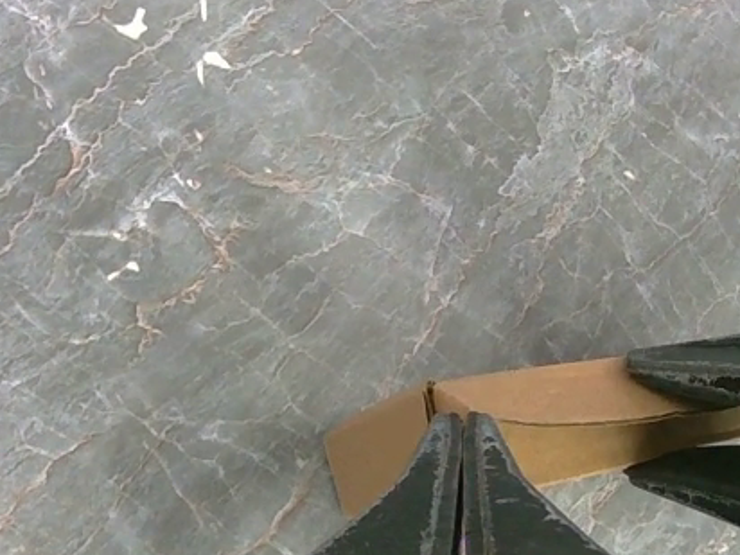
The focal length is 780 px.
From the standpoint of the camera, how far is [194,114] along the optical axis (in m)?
0.252

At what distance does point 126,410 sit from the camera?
0.736 feet

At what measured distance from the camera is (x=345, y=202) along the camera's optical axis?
0.260 m

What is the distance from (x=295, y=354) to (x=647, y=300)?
137mm

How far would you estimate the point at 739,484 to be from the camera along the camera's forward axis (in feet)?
0.504

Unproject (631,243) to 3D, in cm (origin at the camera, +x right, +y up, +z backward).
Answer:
(10.1, 1.3, -29.2)

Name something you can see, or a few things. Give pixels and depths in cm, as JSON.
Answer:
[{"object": "paper box", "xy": [561, 415], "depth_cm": 16.3}]

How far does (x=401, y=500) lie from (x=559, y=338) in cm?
18.5

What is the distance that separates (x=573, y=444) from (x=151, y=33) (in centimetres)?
18.0

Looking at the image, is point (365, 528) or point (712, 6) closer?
point (365, 528)

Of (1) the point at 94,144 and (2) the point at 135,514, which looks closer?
(2) the point at 135,514

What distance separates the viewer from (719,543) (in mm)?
272

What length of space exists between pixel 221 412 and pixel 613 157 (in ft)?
0.580

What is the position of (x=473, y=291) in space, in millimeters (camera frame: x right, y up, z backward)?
(36, -5, -266)

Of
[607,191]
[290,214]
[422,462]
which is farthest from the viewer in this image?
[607,191]

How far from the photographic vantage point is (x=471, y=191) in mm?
275

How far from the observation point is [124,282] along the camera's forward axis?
0.764 ft

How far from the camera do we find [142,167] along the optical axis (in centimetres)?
24.3
